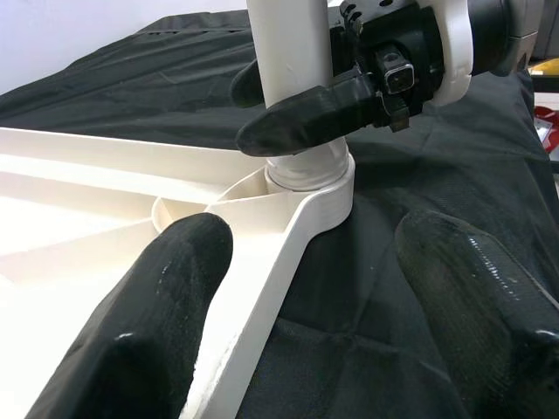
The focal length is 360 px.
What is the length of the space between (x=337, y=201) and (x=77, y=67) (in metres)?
0.47

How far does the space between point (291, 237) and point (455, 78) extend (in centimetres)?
9.7

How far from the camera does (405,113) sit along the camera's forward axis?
155 millimetres

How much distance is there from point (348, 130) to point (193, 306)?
0.362ft

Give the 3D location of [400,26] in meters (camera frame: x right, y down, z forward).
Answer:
(0.047, -0.072, 0.141)

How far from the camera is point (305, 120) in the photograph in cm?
15.1

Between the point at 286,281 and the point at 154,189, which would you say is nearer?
the point at 286,281

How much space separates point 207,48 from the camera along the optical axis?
502 mm

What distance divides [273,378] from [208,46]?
1.589ft

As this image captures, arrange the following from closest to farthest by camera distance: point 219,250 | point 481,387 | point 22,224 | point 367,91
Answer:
point 481,387
point 219,250
point 367,91
point 22,224

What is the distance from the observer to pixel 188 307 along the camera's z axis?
67 millimetres

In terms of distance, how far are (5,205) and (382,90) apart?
0.878 ft

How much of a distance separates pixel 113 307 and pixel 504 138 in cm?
26.4

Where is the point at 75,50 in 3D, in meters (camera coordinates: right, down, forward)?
(-0.322, -0.245, 0.548)

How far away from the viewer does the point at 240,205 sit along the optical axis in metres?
0.18

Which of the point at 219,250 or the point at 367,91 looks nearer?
the point at 219,250

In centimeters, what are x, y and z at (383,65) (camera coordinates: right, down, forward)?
(4.0, -5.7, 14.2)

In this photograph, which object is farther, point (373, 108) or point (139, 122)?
point (139, 122)

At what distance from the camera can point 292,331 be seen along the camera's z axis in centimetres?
15.9

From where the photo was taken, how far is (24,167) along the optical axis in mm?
267

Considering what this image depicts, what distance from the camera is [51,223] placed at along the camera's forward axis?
0.765 ft

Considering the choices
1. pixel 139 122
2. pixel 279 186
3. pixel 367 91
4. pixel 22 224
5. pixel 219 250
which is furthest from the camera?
pixel 139 122

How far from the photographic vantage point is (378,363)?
0.15 meters
